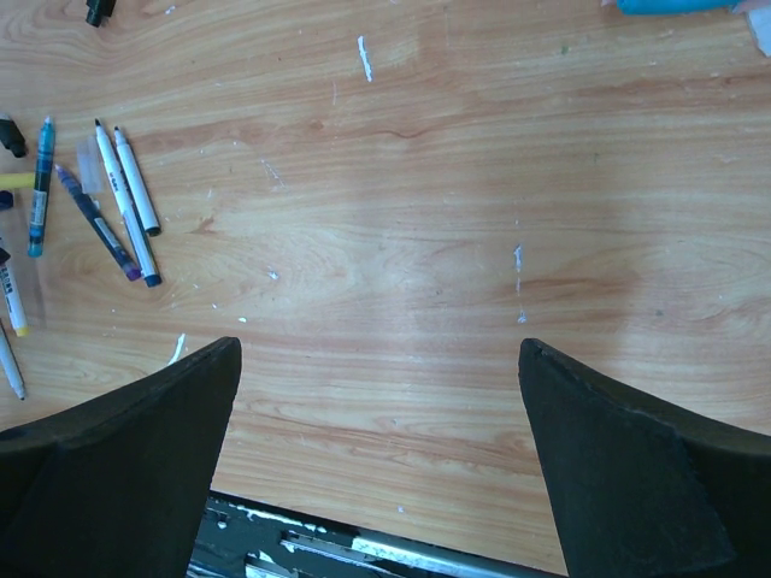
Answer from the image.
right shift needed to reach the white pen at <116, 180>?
No.
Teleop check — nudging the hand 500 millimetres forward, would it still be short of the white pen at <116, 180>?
No.
